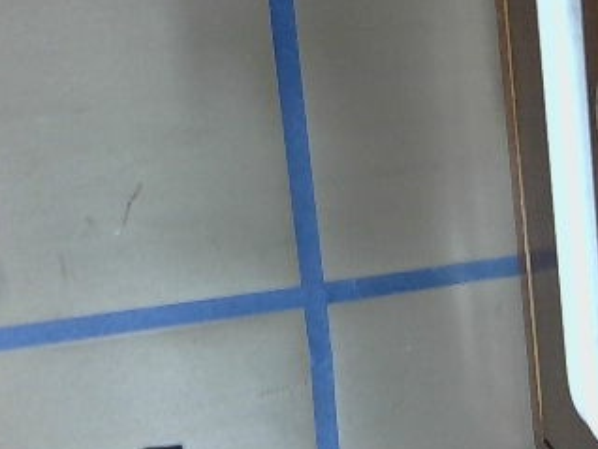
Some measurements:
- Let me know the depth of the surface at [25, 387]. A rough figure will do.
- 38 centimeters
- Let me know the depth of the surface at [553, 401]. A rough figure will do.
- 38 centimeters
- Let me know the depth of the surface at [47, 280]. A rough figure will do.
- 37 centimeters
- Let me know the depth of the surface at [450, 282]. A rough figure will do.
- 39 centimeters
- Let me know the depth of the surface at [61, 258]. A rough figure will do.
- 37 centimeters
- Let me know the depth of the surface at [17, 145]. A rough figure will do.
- 36 centimeters
